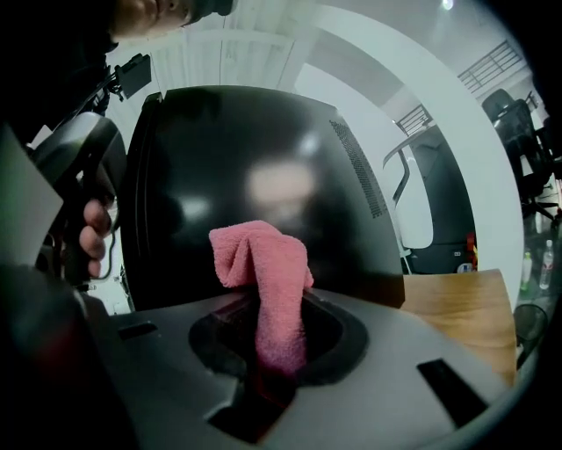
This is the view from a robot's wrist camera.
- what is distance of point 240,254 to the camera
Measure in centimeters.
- It's about 10.0 cm away.
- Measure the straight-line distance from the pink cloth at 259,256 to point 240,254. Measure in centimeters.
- Looks like 1.7 cm.
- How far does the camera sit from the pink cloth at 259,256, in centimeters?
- Its depth is about 9.4 cm.
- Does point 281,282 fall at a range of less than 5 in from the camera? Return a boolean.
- true
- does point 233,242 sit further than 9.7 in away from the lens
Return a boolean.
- false
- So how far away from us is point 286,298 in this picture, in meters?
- 0.084 m or so.
